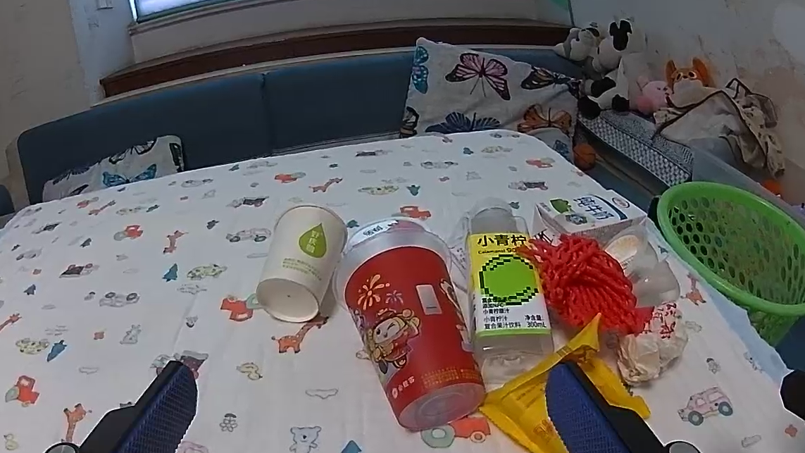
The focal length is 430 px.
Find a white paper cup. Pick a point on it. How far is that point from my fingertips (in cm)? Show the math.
Where the fingertips would meet: at (366, 355), depth ~ 13.1 cm
White paper cup: at (303, 261), depth ~ 33.8 cm
Ahead = object depth - fingertip depth = 33.8 - 13.1 = 20.7 cm
Right of the fingertips ~ -5.0 cm
Down from the fingertips ~ -2.0 cm
Straight-line distance = sqrt(ahead**2 + right**2 + down**2) = sqrt(20.7**2 + (-5.0)**2 + (-2.0)**2) = 21.4 cm
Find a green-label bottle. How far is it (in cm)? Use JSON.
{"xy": [507, 289], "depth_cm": 29.1}
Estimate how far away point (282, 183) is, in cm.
60.7
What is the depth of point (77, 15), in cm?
124.6
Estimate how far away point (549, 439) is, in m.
0.213
